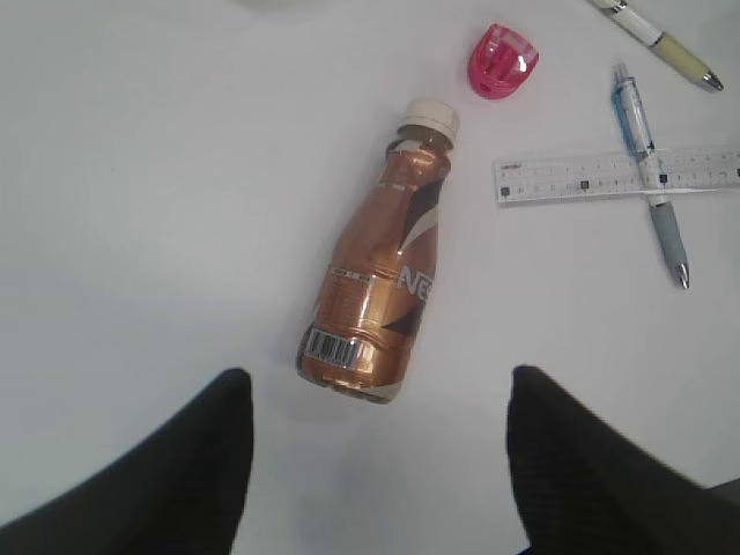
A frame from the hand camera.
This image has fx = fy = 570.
Input: what depth is the spot at pixel (340, 491) at
Measure in centimetres.
Output: ~32.6 centimetres
Input: How far is the spot at pixel (653, 43) from me, looking through this camera (centimetres)?
Output: ~37.0 centimetres
Input: Can you measure the spot at pixel (653, 43) to the spot at pixel (438, 253) (centimetres)?
Output: ~19.7 centimetres
Input: How far are the spot at pixel (340, 491) and the spot at pixel (102, 230) from each other (centimetres)?
Output: ~20.0 centimetres
